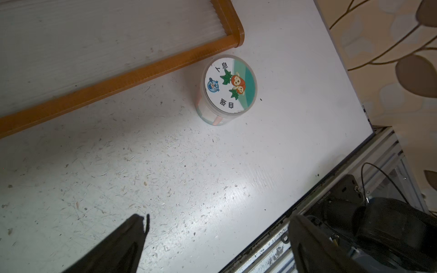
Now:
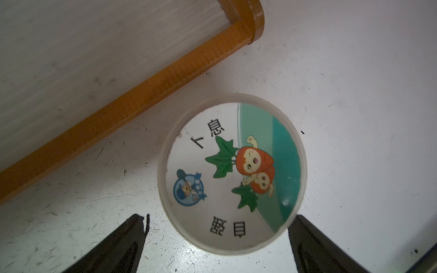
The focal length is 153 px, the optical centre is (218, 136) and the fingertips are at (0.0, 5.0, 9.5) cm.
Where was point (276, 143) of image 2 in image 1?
[246, 77]
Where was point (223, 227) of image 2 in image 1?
[225, 103]
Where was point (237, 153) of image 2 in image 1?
[232, 77]
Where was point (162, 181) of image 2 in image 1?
[203, 81]
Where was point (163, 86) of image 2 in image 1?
[192, 57]
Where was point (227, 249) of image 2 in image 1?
[225, 112]
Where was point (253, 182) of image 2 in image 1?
[237, 89]
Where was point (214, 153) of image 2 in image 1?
[223, 75]
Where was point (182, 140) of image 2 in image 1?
[212, 67]
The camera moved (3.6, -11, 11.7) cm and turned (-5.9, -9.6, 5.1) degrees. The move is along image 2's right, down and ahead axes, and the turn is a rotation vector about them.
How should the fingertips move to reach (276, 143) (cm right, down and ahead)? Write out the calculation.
Match in image 1: (246, 77)
Lens distortion: small, but non-square pixels can throw off triangulation
Depth ≈ 8.3 cm
Right of the camera = (x - centre x) * depth / focal length = (276 - 218) * 8.3 / 153 = 3.1 cm
Down from the camera = (y - centre y) * depth / focal length = (143 - 136) * 8.3 / 153 = 0.4 cm
From the fingertips = (right, down, depth) - fingertips = (3.1, 0.4, 8.3) - (0.0, 5.0, 9.5) = (3.1, -4.6, -1.2) cm
Between the fingers? no
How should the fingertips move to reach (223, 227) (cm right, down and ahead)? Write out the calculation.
Match in image 1: (225, 103)
Lens distortion: small
Without the rotation = (225, 103) rotated by (5.9, 9.6, -5.1) degrees = (248, 83)
Shift in y = 83 - 227 = -144 px
Pixels from centre = 83 - 136 = -53 px
Depth = (focal length * move down - pixels from centre * move ahead) / shift = (153 * (-11) - (-53) * 11.7) / (-144) = (-1683 - (-620.1)) / (-144) = -1062.9 / (-144) = 7.4 cm
Right of the camera ≈ 0.3 cm
Down from the camera ≈ 4.1 cm
From the fingertips = (right, down, depth) - fingertips = (0.3, 4.1, 7.4) - (0.0, 5.0, 9.5) = (0.3, -0.9, -2.1) cm
Between the fingers? no
